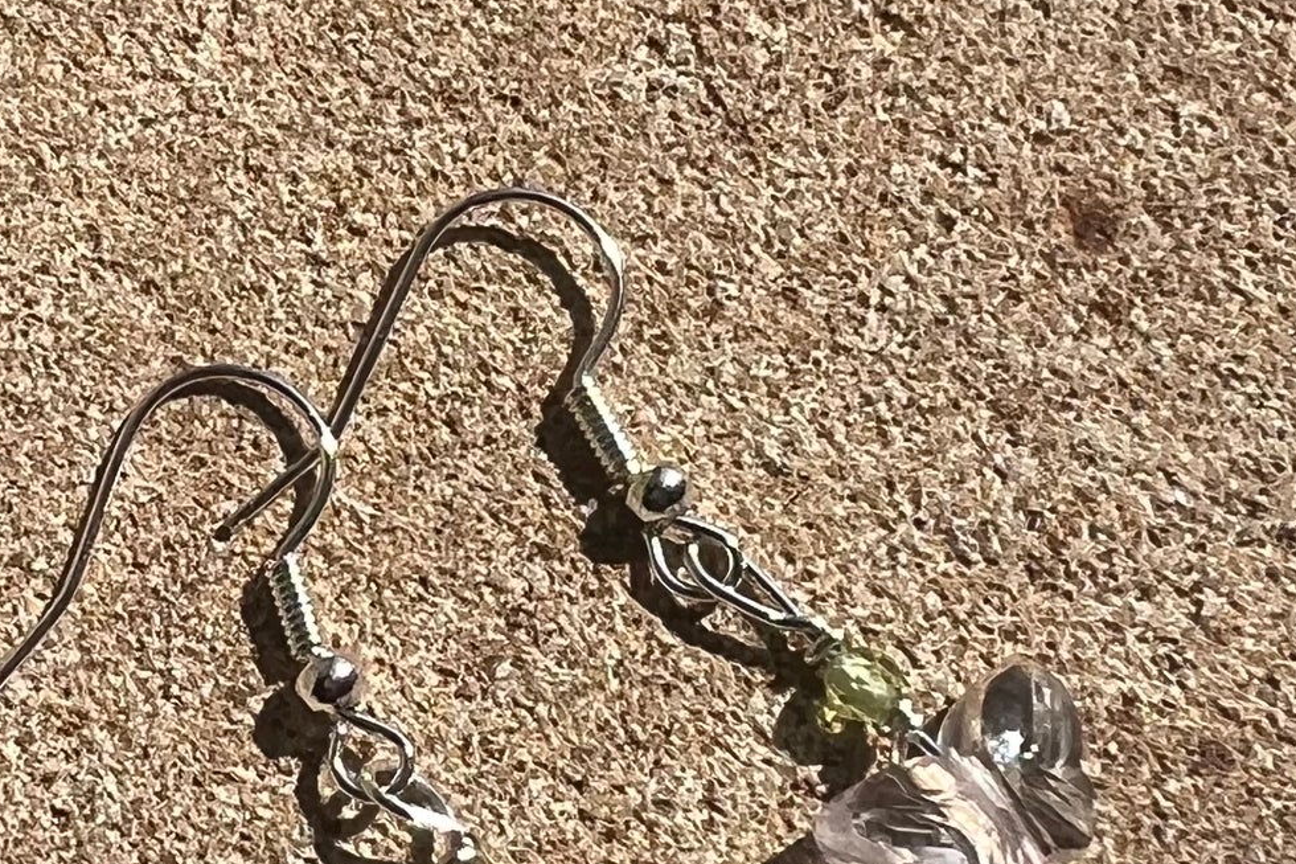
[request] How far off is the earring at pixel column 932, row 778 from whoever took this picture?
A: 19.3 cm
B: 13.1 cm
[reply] B
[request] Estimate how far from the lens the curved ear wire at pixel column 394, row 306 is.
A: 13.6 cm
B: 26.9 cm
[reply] A
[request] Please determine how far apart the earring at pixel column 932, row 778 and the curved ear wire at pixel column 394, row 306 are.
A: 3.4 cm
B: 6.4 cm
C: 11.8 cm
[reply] A
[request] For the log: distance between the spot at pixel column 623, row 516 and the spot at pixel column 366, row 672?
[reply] 1.4 cm
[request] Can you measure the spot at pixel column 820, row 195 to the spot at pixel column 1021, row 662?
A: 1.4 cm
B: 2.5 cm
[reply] B
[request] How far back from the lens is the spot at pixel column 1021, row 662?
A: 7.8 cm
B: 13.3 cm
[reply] B
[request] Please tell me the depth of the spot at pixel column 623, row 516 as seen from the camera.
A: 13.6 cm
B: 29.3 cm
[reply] A
